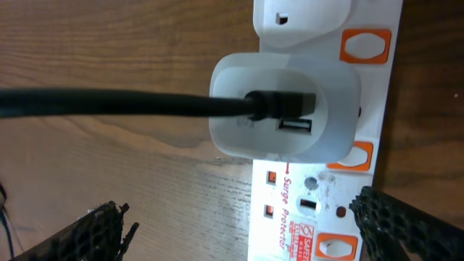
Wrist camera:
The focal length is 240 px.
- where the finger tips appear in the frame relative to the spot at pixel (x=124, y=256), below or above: above
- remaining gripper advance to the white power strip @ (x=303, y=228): 3 centimeters
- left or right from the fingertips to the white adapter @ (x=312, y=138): right
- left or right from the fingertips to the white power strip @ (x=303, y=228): right
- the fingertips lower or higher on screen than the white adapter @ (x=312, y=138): lower
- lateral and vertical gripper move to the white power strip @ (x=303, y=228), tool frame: right 4 centimeters, then down 4 centimeters
